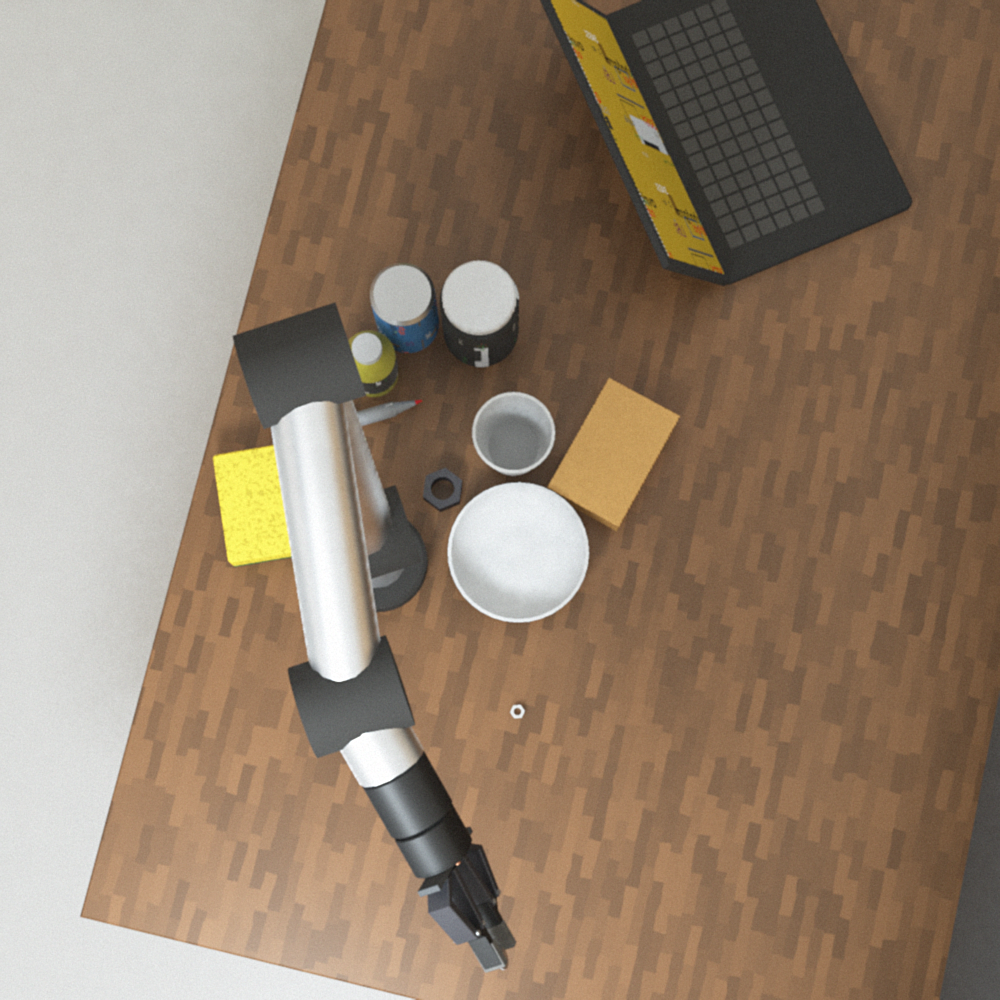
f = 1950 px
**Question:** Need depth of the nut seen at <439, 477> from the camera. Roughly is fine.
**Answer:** 2.0 meters

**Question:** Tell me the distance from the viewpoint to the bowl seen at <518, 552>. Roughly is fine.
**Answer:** 2.0 meters

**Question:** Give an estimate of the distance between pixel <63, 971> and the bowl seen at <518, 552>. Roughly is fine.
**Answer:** 1.0 meters

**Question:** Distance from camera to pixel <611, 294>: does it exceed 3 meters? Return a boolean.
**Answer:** false

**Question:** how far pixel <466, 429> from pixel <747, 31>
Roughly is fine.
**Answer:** 0.5 meters

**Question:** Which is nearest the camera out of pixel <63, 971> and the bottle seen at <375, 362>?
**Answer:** the bottle seen at <375, 362>

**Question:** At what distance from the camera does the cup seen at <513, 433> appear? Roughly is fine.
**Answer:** 2.1 meters

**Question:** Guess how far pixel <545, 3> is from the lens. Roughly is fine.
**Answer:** 1.9 meters

